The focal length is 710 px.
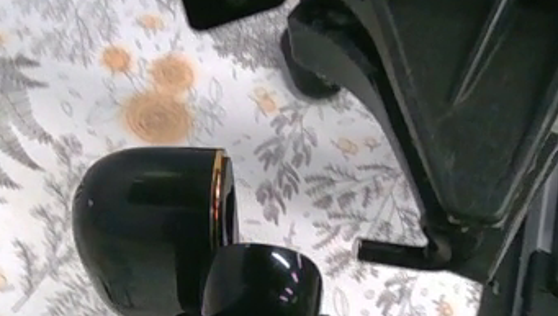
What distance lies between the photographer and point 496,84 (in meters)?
0.180

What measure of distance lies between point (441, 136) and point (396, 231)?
11.46 inches

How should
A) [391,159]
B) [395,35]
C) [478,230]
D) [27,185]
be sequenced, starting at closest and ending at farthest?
[478,230] → [395,35] → [27,185] → [391,159]

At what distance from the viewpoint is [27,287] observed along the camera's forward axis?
0.370m

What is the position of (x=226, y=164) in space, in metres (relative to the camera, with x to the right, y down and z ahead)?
(-0.010, 0.001, 0.131)

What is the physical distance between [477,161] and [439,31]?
0.044 metres

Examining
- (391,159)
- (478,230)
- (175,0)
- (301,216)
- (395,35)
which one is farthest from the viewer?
(175,0)

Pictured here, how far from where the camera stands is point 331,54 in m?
0.243

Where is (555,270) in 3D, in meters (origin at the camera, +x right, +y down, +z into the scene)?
(0.181, 0.074, 0.457)

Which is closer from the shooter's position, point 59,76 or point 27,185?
point 27,185

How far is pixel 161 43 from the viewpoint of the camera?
506 mm

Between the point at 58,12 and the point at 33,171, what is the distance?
0.136 meters

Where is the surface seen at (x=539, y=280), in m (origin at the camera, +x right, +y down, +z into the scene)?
(0.171, 0.081, 0.457)

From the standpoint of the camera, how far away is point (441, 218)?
16.7 cm

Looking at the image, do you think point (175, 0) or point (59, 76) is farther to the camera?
point (175, 0)

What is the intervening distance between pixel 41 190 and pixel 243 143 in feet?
0.435

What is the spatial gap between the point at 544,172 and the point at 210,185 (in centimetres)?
11.2

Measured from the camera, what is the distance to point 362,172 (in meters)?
0.479

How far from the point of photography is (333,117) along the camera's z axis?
504 mm

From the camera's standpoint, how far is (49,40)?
48.2 centimetres

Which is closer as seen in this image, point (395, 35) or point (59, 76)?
point (395, 35)

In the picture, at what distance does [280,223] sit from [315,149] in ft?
0.222

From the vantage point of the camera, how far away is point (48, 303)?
0.367m
